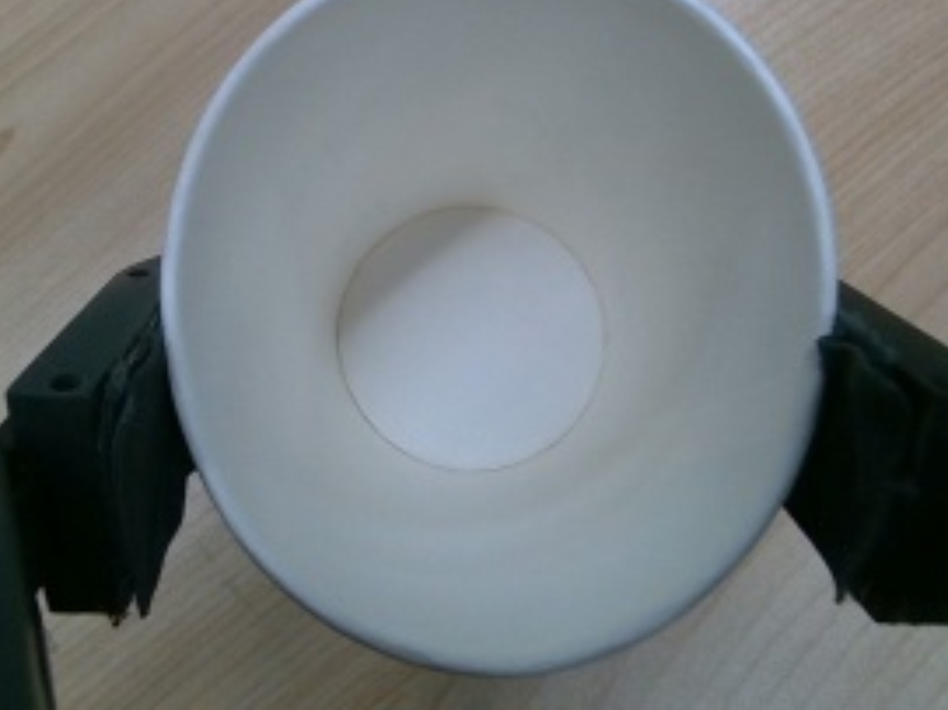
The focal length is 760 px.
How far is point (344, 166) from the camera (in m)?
0.110
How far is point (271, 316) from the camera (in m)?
0.103
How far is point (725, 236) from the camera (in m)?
0.092
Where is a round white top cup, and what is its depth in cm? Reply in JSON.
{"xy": [498, 267], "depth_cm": 14.3}
